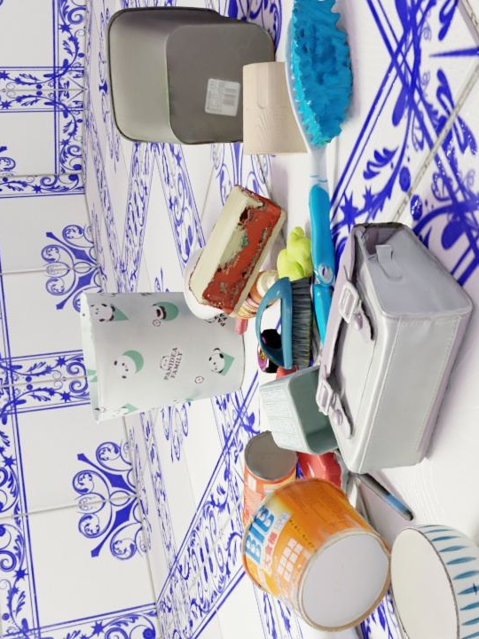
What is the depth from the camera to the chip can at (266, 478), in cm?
110.6
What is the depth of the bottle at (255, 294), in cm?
116.8
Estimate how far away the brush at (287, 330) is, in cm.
103.0
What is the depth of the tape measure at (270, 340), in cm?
115.7
